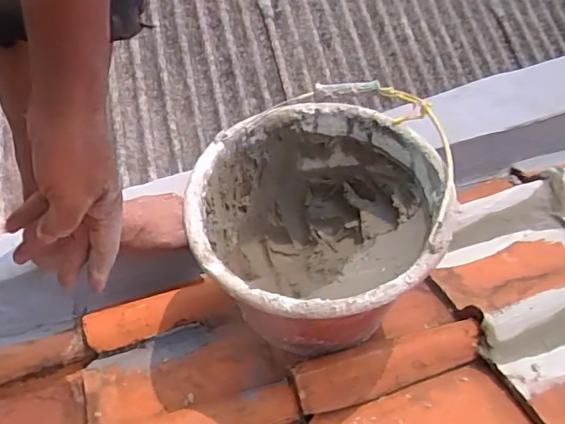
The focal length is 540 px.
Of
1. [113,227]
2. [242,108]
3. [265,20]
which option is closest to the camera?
[113,227]

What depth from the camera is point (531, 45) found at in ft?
6.835

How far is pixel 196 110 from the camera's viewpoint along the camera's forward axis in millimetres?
1609

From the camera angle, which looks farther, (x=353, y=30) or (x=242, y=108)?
(x=353, y=30)

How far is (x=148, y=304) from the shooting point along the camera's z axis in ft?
2.317

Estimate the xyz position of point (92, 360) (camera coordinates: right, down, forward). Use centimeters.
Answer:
(-24.5, 19.2, 69.7)

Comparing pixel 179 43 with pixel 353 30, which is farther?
pixel 353 30

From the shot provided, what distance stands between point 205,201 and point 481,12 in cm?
188.4

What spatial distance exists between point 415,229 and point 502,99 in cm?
51.4

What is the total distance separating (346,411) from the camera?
589mm

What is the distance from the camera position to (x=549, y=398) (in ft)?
1.891

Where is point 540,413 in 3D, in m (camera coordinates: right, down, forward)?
(0.272, 0.212, 0.569)

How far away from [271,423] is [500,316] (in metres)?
0.290

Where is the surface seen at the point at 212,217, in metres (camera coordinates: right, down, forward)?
(-0.077, 0.006, 0.590)

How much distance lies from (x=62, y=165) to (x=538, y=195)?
2.281 feet

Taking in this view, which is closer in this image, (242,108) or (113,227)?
(113,227)

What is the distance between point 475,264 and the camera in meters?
0.769

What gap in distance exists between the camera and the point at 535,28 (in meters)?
2.091

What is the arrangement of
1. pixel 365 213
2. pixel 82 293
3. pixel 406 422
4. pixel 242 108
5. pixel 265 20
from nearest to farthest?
1. pixel 406 422
2. pixel 365 213
3. pixel 82 293
4. pixel 242 108
5. pixel 265 20

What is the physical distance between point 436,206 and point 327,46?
4.559 feet

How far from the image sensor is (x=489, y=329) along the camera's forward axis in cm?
62.3

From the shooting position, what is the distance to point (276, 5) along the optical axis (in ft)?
6.133

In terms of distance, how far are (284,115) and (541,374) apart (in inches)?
16.25
